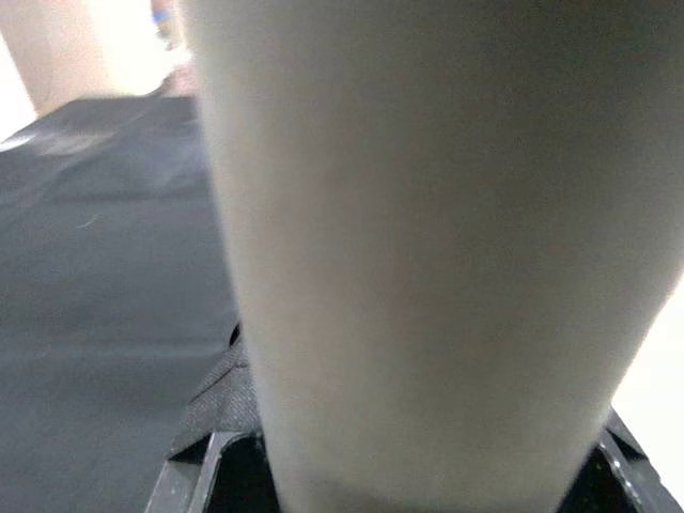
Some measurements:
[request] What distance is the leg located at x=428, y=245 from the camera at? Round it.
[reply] The depth is 5 cm.
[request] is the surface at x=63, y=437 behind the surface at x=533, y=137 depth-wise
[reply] yes
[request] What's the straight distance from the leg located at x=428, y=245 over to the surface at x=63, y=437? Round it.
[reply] roughly 23 cm
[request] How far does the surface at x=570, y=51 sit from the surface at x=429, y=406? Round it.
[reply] About 4 cm.
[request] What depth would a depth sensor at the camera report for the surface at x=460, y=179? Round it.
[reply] I'd estimate 4 cm.
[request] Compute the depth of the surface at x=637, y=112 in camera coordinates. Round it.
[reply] 4 cm from the camera.
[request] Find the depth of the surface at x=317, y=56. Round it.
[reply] It's roughly 4 cm from the lens.
